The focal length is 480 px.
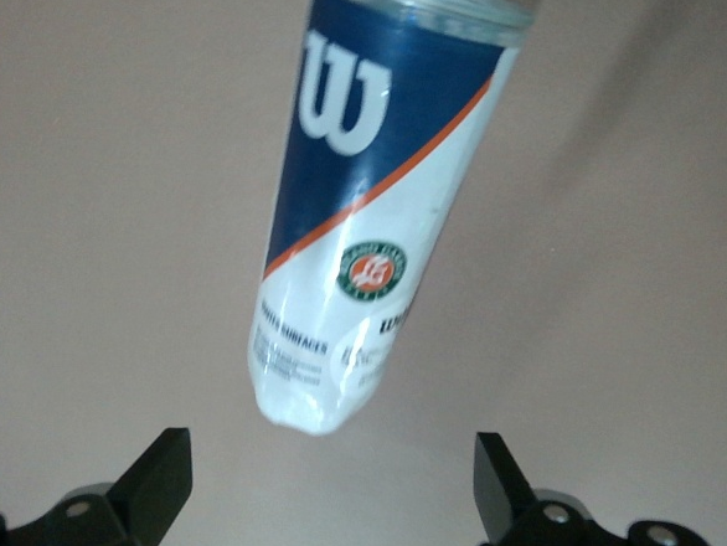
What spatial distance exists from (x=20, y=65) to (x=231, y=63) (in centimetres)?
11.1

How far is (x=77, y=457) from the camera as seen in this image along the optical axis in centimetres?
44.1

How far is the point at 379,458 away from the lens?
0.362m

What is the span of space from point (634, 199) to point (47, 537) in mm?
244

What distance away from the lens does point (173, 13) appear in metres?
0.212

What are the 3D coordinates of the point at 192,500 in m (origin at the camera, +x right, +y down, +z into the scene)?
(-0.161, 0.215, 0.448)

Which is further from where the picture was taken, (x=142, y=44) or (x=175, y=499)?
(x=142, y=44)

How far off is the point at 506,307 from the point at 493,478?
15.1 centimetres

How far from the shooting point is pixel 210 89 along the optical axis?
0.747 feet

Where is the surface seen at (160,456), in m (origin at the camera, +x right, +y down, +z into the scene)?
(-0.055, 0.050, 0.129)

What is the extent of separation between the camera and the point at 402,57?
0.451 ft

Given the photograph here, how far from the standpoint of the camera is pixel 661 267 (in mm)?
238

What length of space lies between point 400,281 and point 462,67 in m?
0.083

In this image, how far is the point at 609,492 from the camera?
0.337 metres

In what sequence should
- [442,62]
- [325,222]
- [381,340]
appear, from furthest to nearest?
[381,340]
[325,222]
[442,62]

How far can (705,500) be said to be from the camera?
0.325 metres

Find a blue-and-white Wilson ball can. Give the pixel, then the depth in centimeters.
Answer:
(346, 211), 16.8 centimeters

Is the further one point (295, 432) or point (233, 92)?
point (295, 432)
